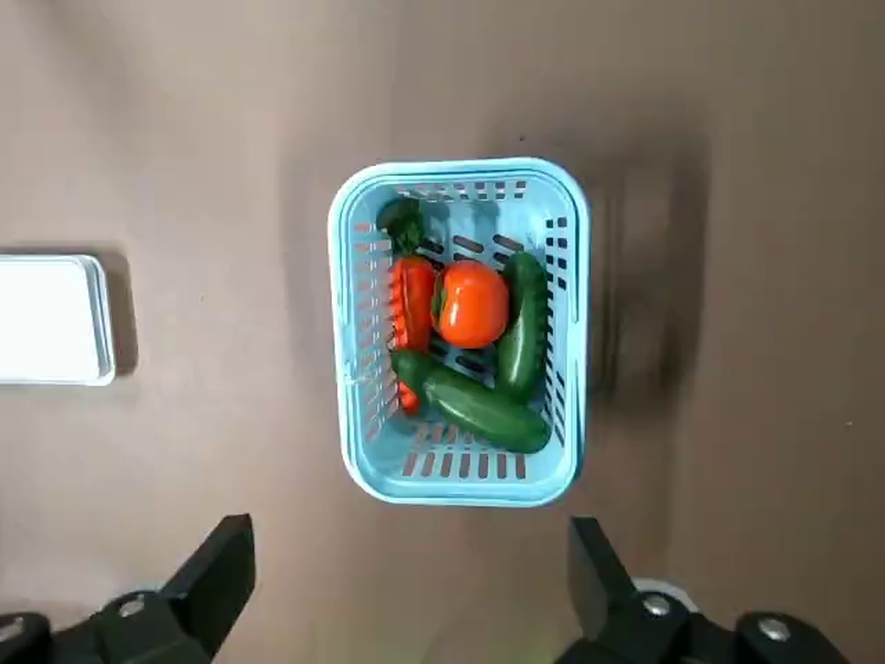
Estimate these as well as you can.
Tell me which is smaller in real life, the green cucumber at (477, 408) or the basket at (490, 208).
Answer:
The green cucumber.
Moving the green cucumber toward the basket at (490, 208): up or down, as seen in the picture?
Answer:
Up.
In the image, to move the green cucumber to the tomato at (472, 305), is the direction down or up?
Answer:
Up.
